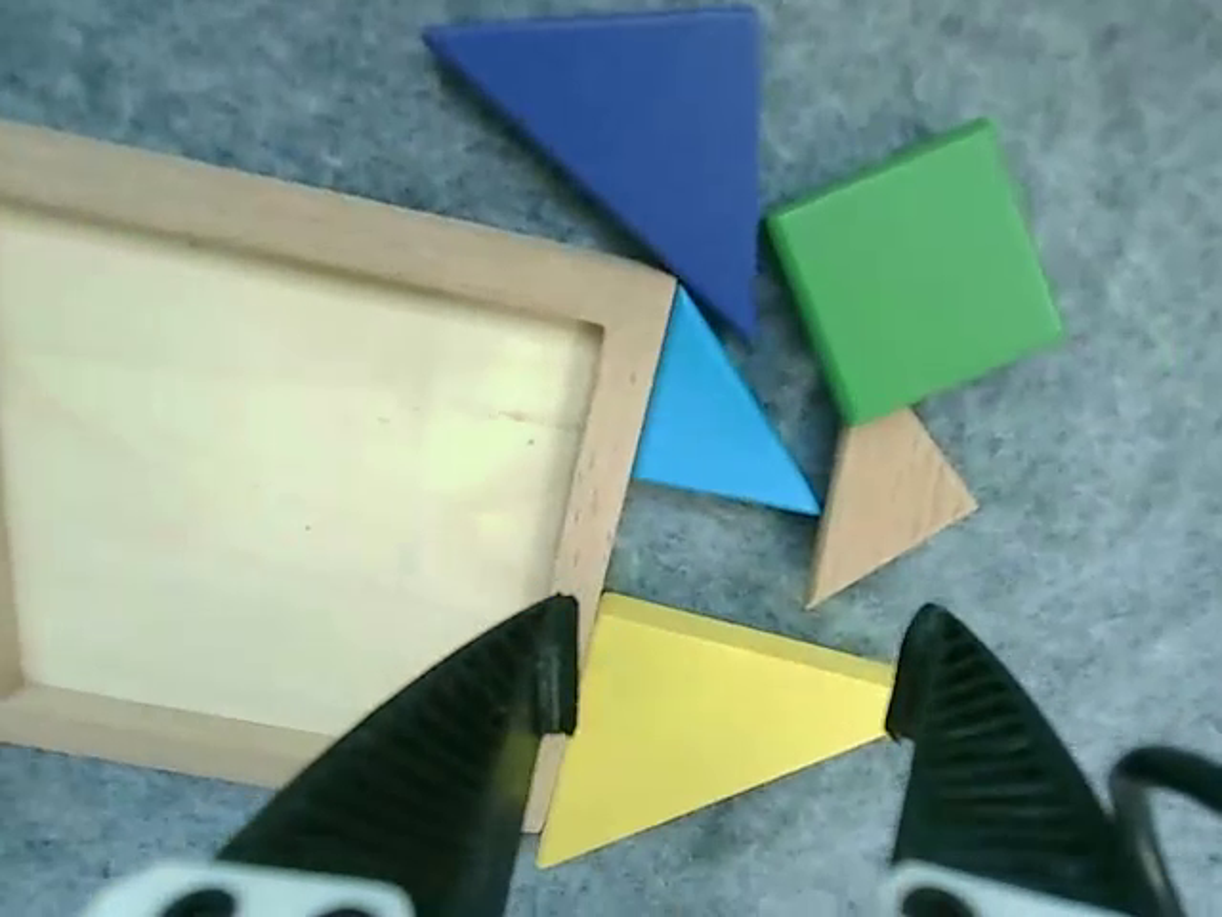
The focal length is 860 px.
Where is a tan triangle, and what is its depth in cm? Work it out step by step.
Pixel: (884, 501)
Opposite edges: (835, 456), (895, 558)
Size in pixels = sqrt((895 - 835)^2 + (558 - 456)^2) = 118 px
Physical size: about 2.1 cm
Depth = focal length * physical size / size in pixels = 860 * 2.1 / 118 = 15.3 cm
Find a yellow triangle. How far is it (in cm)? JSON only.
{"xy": [697, 736], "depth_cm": 16.8}
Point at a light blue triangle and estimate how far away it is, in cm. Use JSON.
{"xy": [701, 426], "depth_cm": 14.2}
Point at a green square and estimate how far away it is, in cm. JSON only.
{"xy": [911, 268], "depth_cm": 12.8}
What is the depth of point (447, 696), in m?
0.10
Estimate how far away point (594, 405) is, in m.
0.14
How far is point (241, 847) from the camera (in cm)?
7.8
